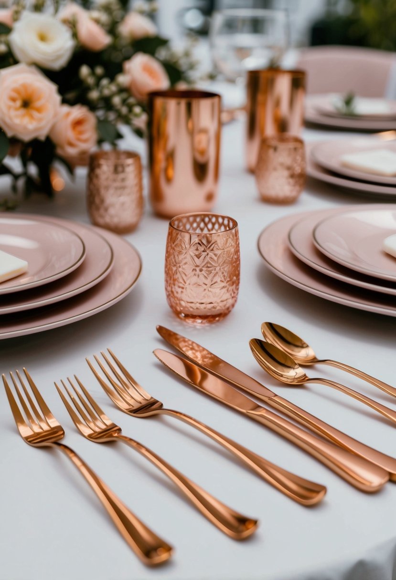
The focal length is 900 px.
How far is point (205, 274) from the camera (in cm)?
70.4
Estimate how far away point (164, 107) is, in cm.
90.7
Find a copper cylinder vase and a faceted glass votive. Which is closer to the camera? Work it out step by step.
Copper cylinder vase: at (183, 150), depth ≈ 92.1 cm
Faceted glass votive: at (202, 266), depth ≈ 70.2 cm
Comparison: 70.2 < 92.1
Closer: faceted glass votive
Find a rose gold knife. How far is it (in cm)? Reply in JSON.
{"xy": [279, 425], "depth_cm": 60.0}
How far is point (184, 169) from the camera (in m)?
0.93
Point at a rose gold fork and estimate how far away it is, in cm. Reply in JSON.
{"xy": [154, 407], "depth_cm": 62.3}
